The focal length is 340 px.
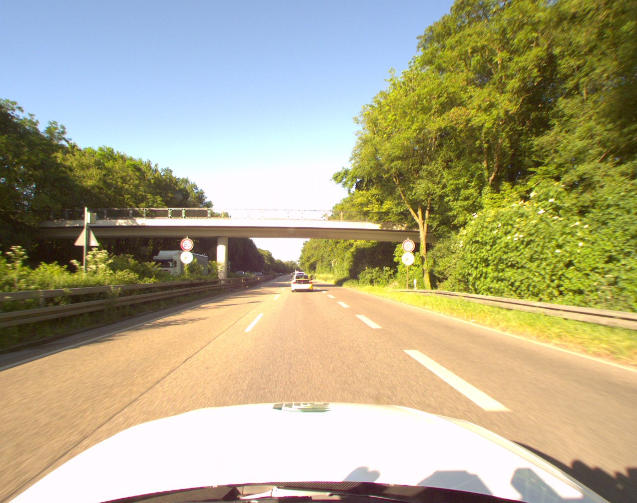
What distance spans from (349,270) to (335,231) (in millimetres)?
13694

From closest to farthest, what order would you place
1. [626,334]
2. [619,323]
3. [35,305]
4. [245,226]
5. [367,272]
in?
[626,334] < [619,323] < [35,305] < [245,226] < [367,272]

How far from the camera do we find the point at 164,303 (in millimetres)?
15526

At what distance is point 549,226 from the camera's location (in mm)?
12317

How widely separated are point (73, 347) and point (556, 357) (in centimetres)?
955

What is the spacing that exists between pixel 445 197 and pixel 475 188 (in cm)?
283

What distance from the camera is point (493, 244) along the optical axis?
1416 centimetres

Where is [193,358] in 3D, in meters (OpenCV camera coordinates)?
(-2.34, 1.96, 6.15)

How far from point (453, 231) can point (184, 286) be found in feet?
52.2

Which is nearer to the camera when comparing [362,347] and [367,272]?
[362,347]

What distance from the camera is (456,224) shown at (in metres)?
22.8

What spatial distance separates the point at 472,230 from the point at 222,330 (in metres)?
10.8

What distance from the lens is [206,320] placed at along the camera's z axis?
1130 cm

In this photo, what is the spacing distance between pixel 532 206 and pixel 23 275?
16730 mm

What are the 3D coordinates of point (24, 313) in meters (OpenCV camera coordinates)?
(-6.68, 1.40, 7.33)

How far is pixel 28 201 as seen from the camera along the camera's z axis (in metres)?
25.8

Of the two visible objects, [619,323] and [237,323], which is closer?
[619,323]

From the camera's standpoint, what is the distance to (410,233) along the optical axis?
33465 mm

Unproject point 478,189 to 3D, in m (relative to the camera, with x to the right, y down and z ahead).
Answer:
(9.61, -3.65, 21.86)

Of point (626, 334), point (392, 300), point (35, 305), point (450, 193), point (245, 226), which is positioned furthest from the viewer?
point (245, 226)

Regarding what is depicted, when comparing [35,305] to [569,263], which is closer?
[35,305]

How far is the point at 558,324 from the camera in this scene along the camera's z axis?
7920 millimetres

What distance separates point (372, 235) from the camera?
33.5 m
